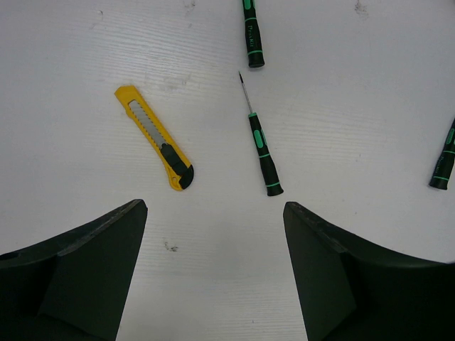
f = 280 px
> Which way, right or left in the image, would the black screwdriver at x=441, y=175 be shoved if the yellow utility knife at x=179, y=168 were pushed straight into it?
A: right
B: left
A
> Put a dot at the midpoint of the black screwdriver at x=441, y=175 and the yellow utility knife at x=179, y=168: is the black screwdriver at x=441, y=175 to the dot's right or left?
A: right
B: left
A
